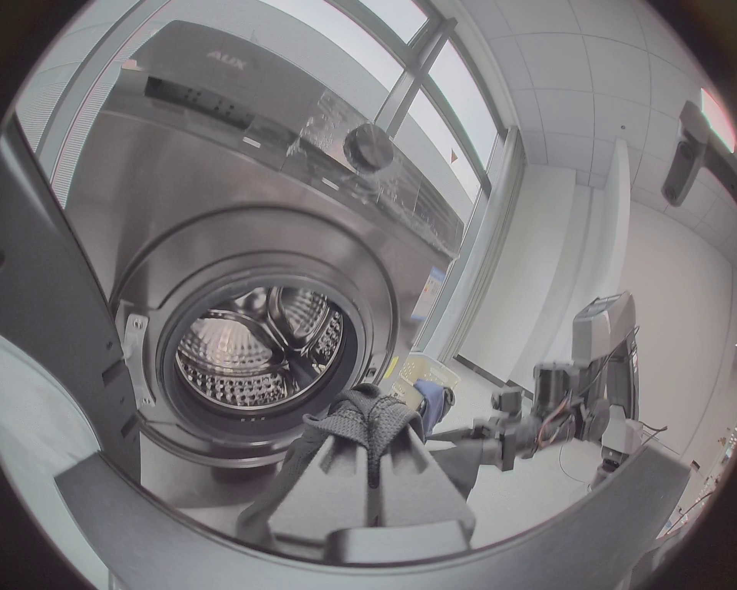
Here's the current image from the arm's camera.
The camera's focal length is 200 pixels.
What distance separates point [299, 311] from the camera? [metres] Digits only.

0.589

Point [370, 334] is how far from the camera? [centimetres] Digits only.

35.6

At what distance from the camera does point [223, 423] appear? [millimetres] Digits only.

257

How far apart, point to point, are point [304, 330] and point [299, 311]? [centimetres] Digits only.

7.7

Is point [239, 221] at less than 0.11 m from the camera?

No.

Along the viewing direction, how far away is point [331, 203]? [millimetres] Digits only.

213

